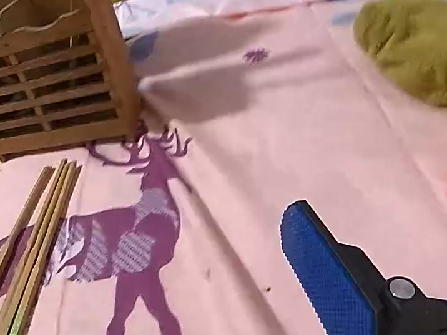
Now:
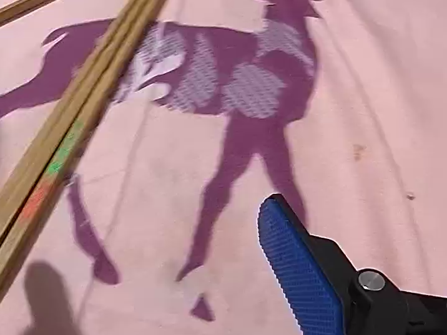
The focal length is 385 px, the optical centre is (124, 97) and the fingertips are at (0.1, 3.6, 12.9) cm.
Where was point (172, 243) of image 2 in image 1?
out of view
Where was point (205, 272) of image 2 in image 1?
out of view
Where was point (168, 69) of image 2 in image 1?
[75, 253]
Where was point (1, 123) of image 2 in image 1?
out of view
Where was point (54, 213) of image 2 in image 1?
out of view
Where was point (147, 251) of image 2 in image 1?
out of view
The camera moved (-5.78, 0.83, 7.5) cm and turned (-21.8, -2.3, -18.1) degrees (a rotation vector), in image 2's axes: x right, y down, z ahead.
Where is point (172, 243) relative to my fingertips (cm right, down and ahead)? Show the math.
Same point in image 1: out of view, so can't triangulate
Estimated depth ≈ 12.6 cm
Right of the camera ≈ 1.7 cm
Down from the camera ≈ 5.1 cm
Offset = (right, down, depth) - fingertips = (1.7, 5.1, 12.6) - (0.1, 3.6, 12.9) = (1.6, 1.5, -0.3) cm
Between the fingers? maybe
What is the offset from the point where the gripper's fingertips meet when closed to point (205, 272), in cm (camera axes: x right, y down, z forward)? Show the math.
Same point in image 1: out of view, so can't triangulate
Estimated depth ≈ 11.8 cm
Right of the camera ≈ 2.7 cm
Down from the camera ≈ 5.9 cm
Offset = (right, down, depth) - fingertips = (2.7, 5.9, 11.8) - (0.1, 3.6, 12.9) = (2.6, 2.3, -1.1) cm
Between the fingers? no
